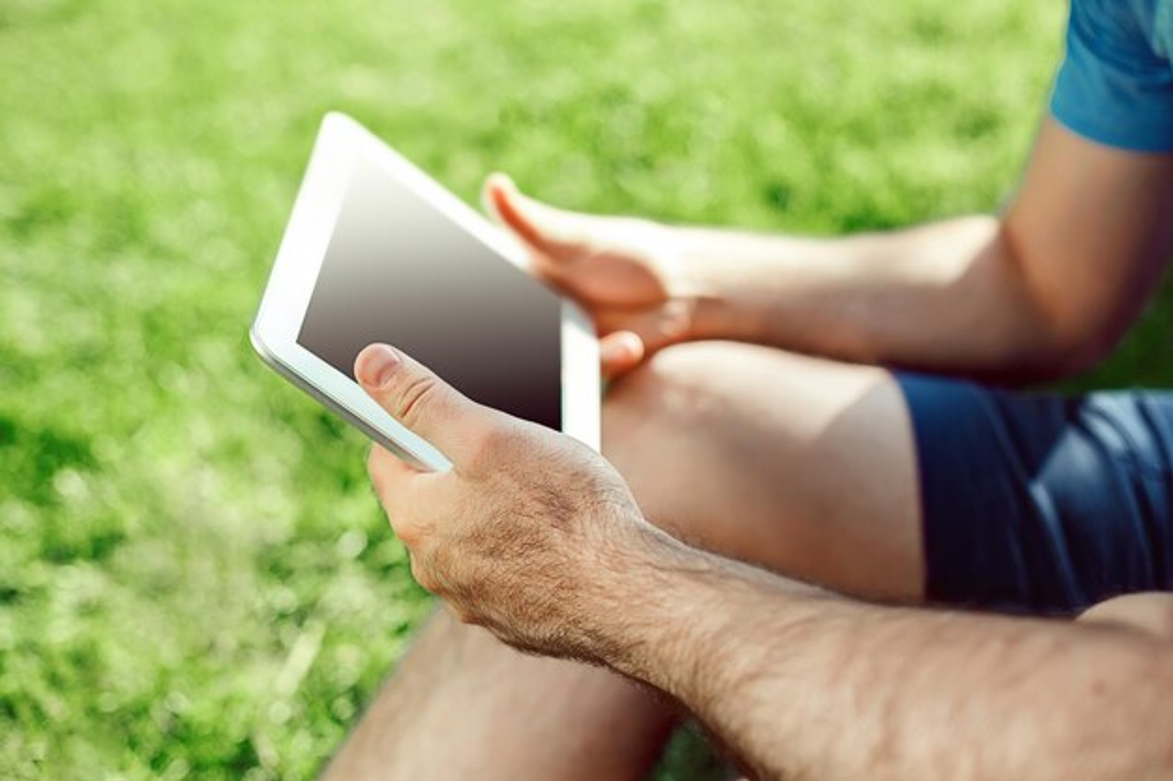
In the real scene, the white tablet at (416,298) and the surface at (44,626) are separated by 328 millimetres, point to point.
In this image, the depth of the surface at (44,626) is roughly 1044 millimetres.
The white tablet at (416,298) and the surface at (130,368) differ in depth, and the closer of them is the white tablet at (416,298).
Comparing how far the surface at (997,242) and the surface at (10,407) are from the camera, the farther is the surface at (10,407).
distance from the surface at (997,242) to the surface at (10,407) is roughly 586 millimetres
